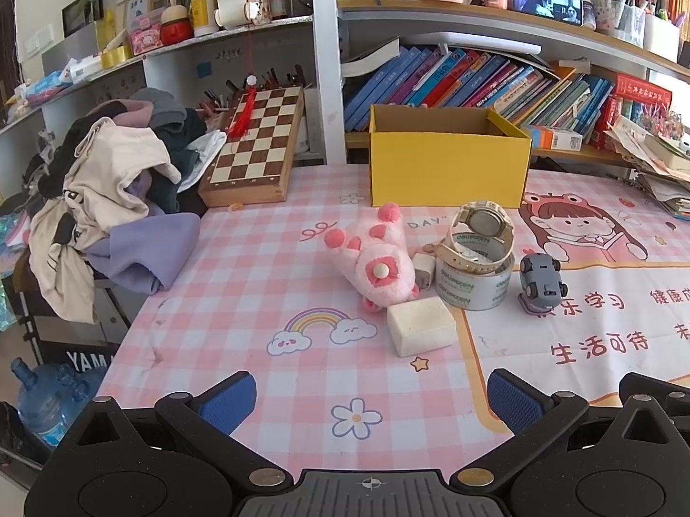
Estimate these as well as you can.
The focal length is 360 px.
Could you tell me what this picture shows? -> A robot gripper with blue pads faces a cluttered desk holding a plush toy, a watch, a small toy car and a yellow box, with shelves of books behind.
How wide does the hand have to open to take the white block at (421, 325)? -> roughly 5.8 cm
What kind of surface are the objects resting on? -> They are on a desk covered with a pink and white checked mat printed with cartoon designs.
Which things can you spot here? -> I can see a pink plush toy, a pale block, a watch, a roll of tape, a grey toy car, a yellow box, a chessboard, books and a pile of clothes.
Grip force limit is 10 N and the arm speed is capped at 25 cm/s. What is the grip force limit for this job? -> The grip force limit is 10 N.
